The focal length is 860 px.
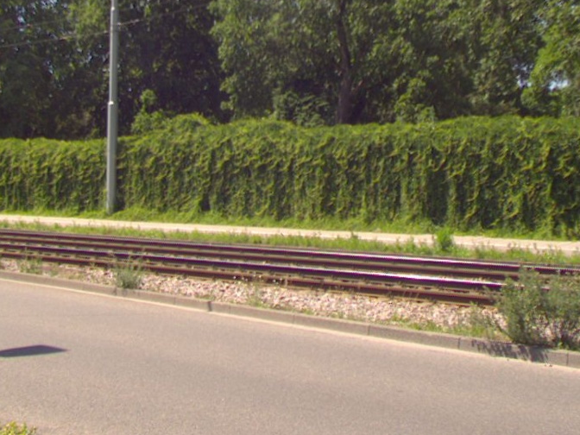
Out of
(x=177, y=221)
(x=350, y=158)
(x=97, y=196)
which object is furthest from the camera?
(x=97, y=196)

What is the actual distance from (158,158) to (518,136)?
12.2 m

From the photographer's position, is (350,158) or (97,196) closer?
(350,158)

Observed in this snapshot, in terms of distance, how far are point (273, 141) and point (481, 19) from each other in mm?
7475

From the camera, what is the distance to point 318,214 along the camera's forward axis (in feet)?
81.9

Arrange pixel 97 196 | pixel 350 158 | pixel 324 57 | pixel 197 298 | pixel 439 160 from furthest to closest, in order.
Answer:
pixel 324 57 > pixel 97 196 > pixel 350 158 > pixel 439 160 > pixel 197 298

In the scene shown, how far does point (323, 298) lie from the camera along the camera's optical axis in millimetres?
11630

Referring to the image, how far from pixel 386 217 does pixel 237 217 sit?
203 inches

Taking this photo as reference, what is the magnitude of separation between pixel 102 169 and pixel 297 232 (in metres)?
9.50

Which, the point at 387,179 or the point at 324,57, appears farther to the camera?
the point at 324,57

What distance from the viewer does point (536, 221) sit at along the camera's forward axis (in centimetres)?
2156

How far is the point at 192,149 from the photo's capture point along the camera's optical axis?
27784 mm

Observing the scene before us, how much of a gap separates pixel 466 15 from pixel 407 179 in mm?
7597

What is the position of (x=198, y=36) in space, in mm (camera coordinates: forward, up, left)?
(42523, 8816, 4596)

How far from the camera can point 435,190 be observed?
23.1m

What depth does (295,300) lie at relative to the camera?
1129 cm

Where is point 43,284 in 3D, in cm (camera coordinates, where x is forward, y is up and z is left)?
(1274, -98, 371)

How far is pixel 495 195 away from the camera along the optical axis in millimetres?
22195

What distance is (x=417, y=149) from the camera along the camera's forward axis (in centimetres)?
2322

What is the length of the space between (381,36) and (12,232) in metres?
15.1

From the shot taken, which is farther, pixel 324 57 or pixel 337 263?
pixel 324 57

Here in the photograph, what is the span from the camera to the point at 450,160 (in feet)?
74.5

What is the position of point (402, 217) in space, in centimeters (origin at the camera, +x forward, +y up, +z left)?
(2359, 1, -297)
